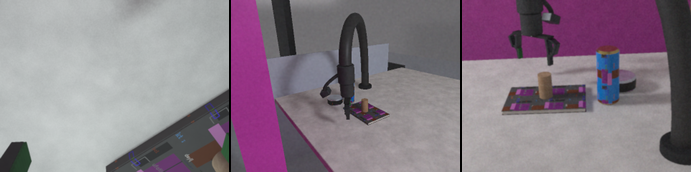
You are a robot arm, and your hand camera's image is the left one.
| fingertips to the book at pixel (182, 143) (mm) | 87 |
